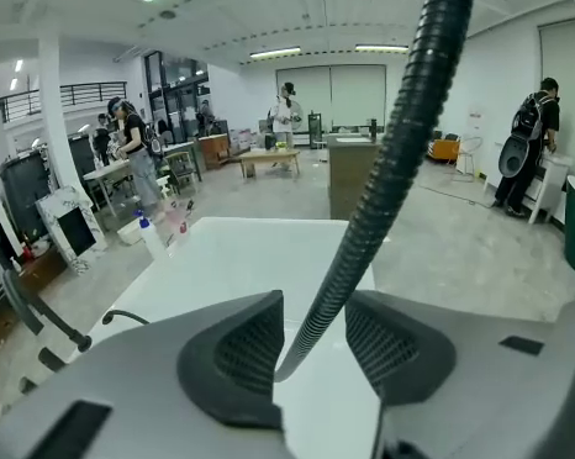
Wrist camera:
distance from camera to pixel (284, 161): 103.4 in.
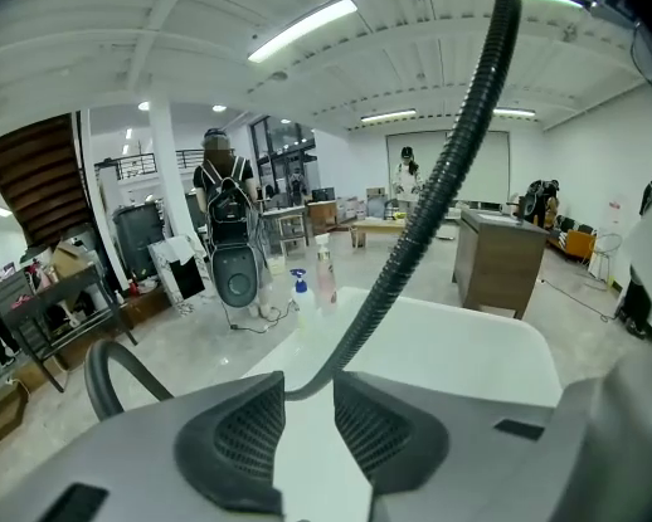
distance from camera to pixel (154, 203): 69.2 in.
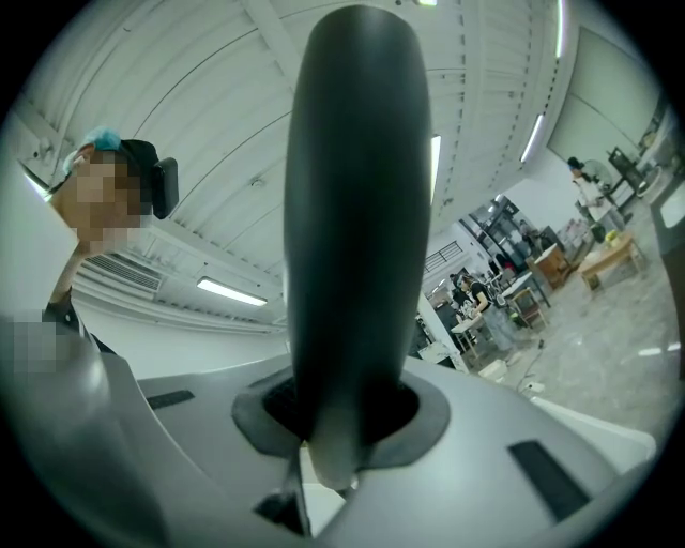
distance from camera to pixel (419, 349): 102.2 in.
